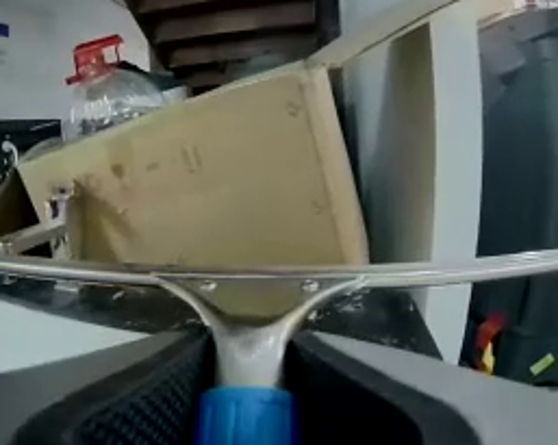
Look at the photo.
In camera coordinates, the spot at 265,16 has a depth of 185.2 cm.
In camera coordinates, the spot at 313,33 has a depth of 201.2 cm.
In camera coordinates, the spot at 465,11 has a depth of 48.8 cm.
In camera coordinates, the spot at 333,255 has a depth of 42.1 cm.
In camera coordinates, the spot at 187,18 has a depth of 189.3 cm.
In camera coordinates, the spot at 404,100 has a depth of 73.2 cm.
